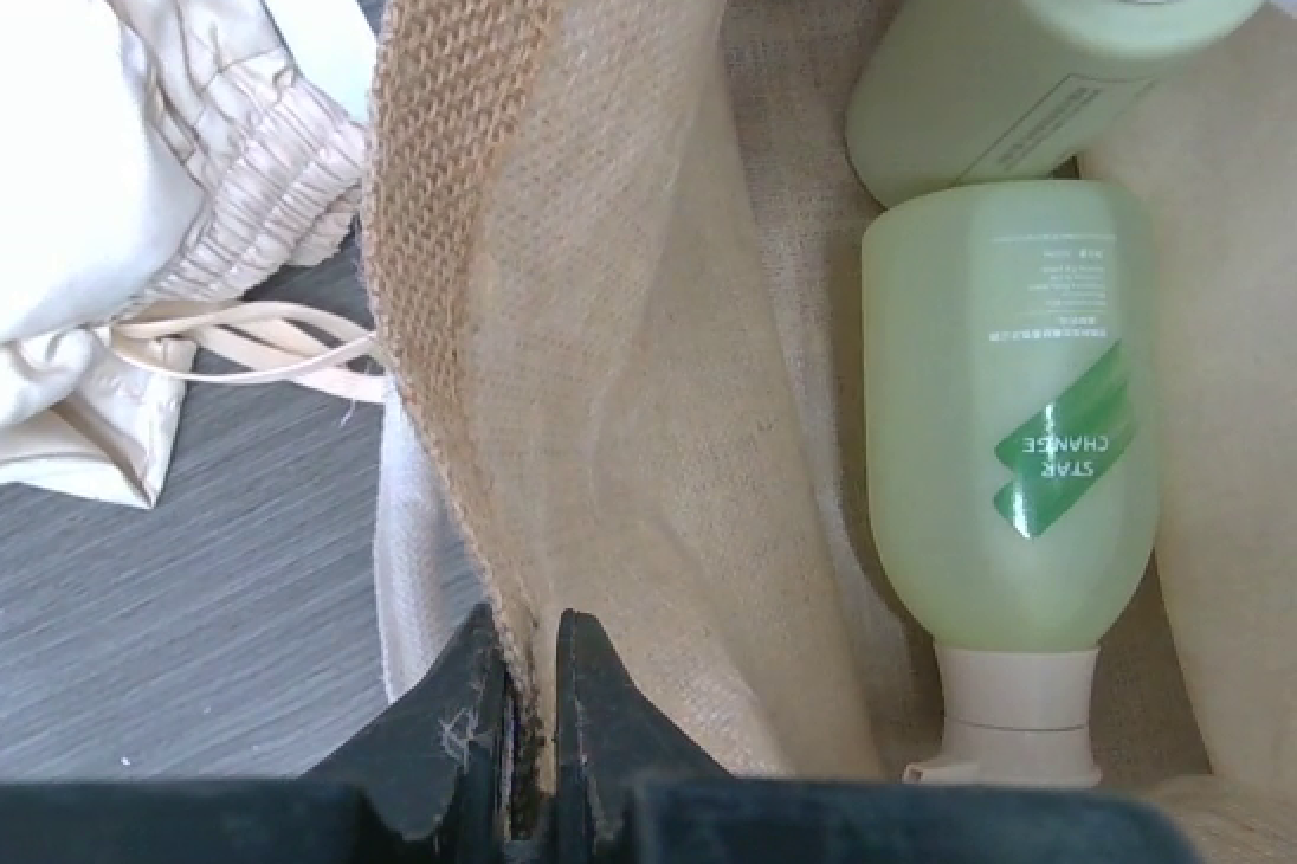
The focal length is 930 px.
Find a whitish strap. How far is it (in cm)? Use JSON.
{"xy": [259, 334], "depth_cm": 33.3}
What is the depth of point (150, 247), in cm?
26.3
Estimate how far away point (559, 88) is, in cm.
13.8
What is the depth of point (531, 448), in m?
0.168
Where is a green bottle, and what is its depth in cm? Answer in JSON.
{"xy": [1004, 292], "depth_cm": 26.5}
